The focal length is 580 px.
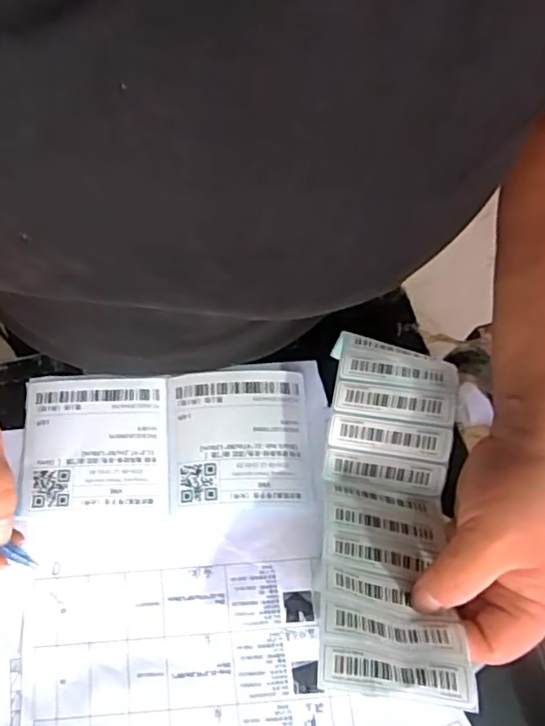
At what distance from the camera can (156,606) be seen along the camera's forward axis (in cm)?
34.7

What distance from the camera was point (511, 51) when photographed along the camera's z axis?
0.614 ft

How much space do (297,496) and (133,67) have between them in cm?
28.3

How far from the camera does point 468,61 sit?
186 millimetres

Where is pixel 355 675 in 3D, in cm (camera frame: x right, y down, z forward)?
(3.7, 14.7, 26.0)

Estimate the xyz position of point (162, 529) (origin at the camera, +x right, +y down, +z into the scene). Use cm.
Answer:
(-7.6, 11.5, 37.1)

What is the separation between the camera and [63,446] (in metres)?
0.38

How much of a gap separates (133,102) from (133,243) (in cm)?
4.7

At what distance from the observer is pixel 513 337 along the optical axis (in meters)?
0.34

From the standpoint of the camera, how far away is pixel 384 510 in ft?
1.13

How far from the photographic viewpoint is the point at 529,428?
0.30 meters

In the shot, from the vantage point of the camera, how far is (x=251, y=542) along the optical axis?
1.211ft

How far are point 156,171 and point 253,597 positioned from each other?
0.27m

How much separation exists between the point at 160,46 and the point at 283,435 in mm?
275

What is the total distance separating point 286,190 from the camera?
202 millimetres

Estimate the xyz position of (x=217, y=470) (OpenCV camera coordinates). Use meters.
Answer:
(-0.040, 0.077, 0.384)
